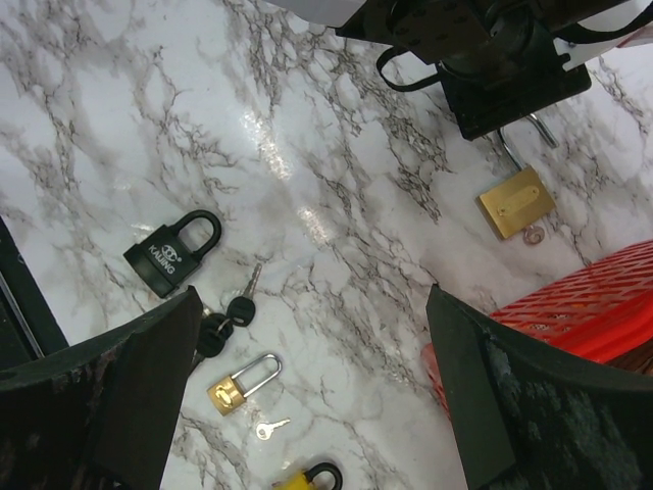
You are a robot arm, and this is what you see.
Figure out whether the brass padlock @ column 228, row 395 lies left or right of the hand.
left
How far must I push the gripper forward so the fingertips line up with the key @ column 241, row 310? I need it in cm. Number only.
12.2
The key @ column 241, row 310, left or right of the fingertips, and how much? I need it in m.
0.078 to the left
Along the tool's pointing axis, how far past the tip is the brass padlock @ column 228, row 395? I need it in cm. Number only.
5.6
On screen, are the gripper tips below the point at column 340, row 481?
no
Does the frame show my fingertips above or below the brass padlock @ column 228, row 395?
above
